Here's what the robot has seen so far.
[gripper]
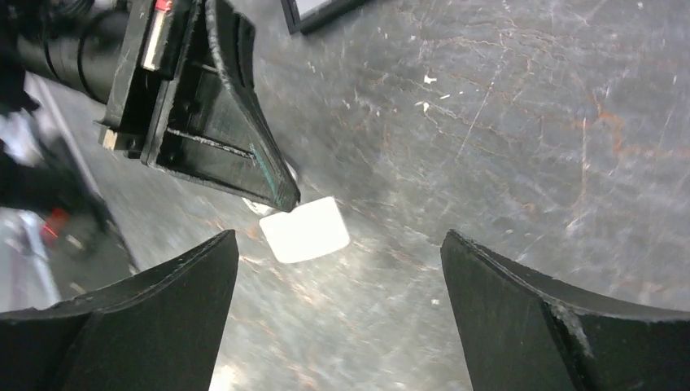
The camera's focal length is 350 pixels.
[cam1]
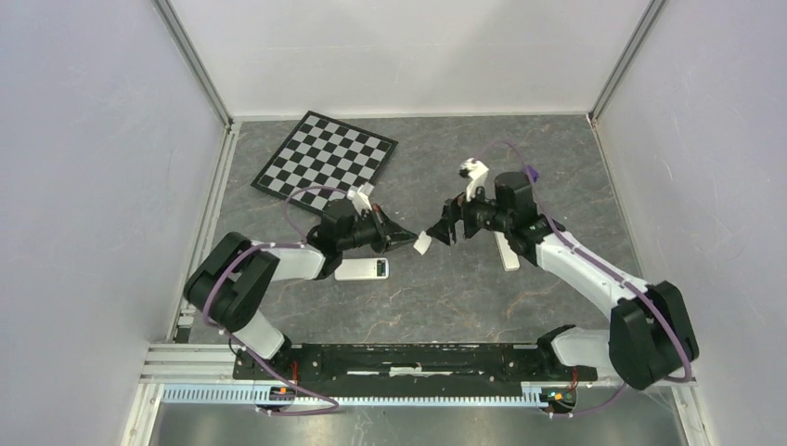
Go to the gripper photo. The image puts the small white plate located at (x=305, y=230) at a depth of 8.2 inches.
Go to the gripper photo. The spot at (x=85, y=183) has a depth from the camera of 17.8 inches.
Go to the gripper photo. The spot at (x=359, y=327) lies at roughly 11.2 inches from the camera.
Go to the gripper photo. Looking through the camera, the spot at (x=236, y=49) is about 7.9 inches away.
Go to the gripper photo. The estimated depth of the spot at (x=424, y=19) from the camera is 12.5 inches.
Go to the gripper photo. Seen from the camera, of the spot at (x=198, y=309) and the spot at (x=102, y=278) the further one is the spot at (x=102, y=278).
